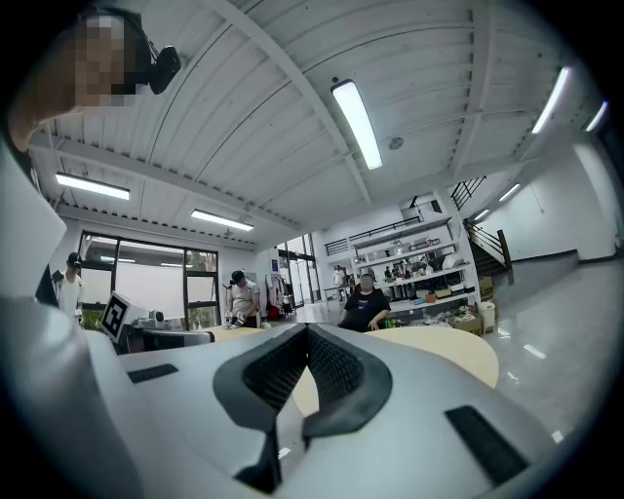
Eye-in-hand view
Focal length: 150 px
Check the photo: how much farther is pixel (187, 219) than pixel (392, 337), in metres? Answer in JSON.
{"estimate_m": 1.75}

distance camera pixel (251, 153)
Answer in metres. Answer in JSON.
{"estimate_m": 1.57}

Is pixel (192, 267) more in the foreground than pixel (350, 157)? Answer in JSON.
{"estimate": false}

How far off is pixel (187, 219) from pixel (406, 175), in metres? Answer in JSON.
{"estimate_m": 4.56}

